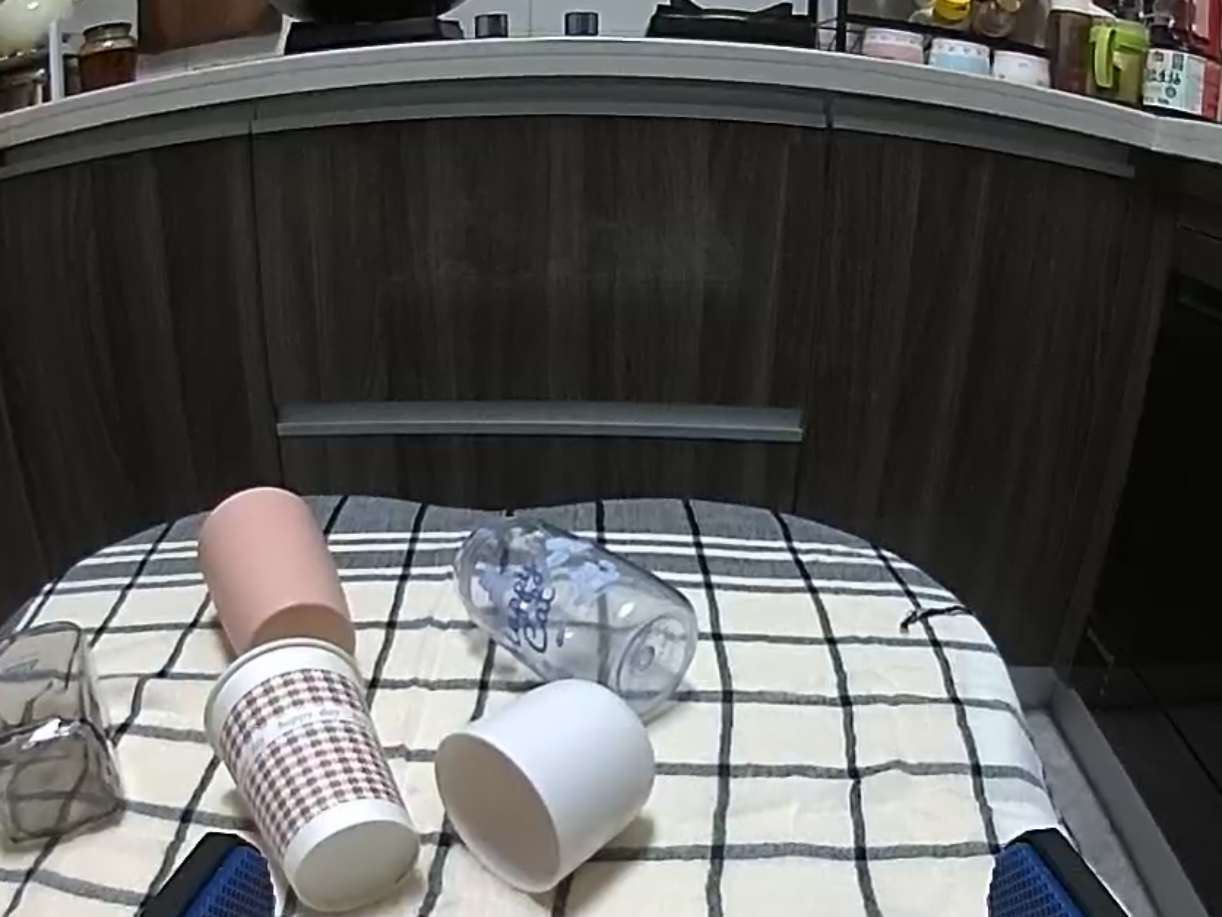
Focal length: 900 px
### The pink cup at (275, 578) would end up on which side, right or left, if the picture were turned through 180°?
Right

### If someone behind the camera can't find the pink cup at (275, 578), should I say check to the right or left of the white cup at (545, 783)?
Left

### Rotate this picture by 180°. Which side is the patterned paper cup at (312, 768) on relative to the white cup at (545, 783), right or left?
Right

